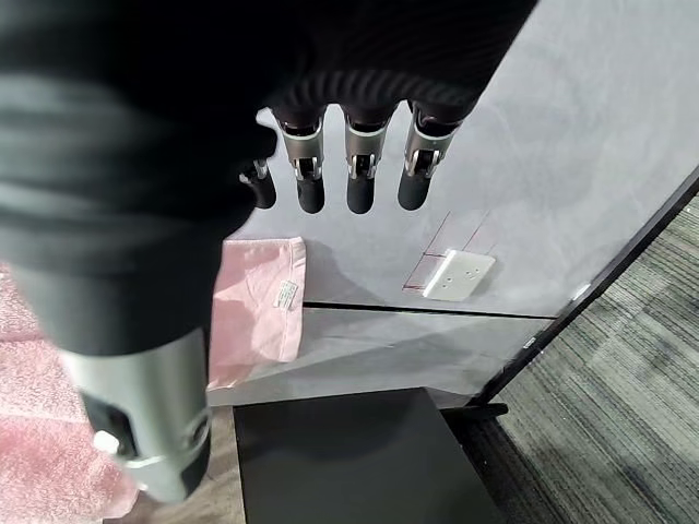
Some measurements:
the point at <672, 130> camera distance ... 44.8 centimeters.
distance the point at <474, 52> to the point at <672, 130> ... 57.8 centimeters.
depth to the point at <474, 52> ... 7.6 centimeters.
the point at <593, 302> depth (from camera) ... 70.3 centimeters.
